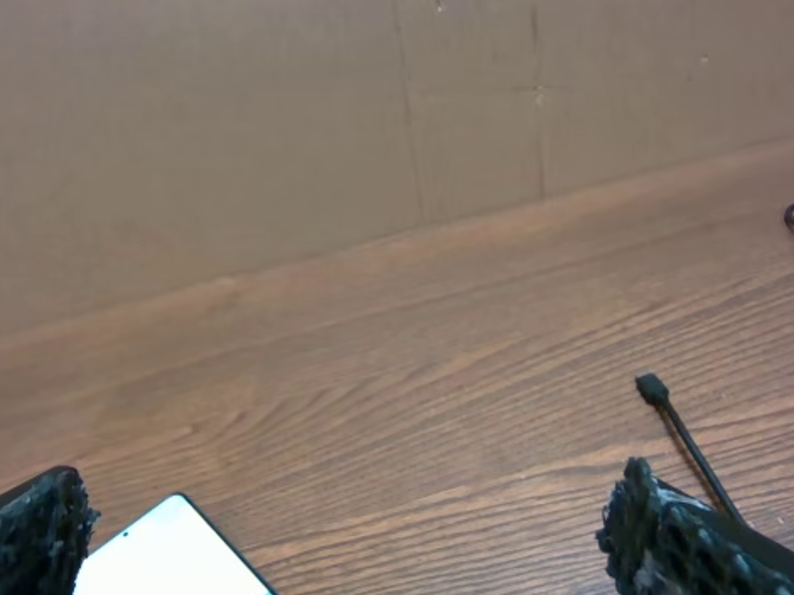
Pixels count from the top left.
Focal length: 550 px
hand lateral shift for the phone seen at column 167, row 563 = 4 in to the left
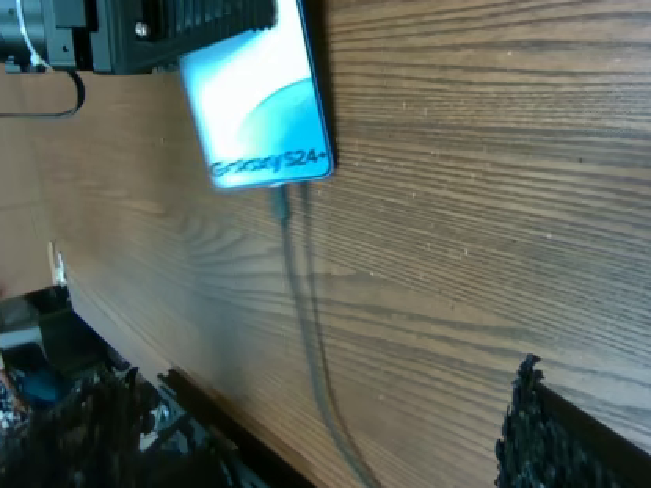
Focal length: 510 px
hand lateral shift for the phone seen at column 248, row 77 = 2 in to the left
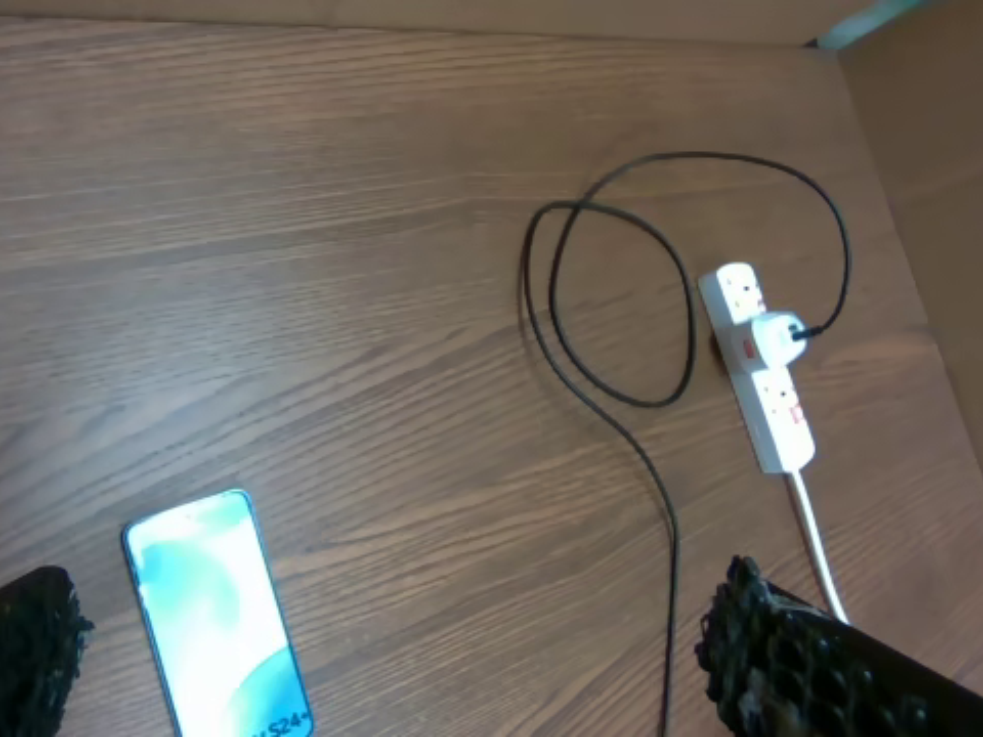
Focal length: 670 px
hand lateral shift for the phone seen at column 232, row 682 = 4 in to the left
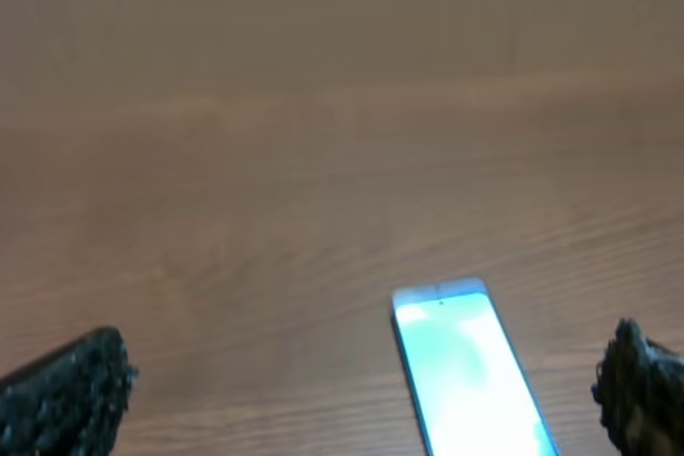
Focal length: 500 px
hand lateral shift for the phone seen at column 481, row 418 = 3 in to the right
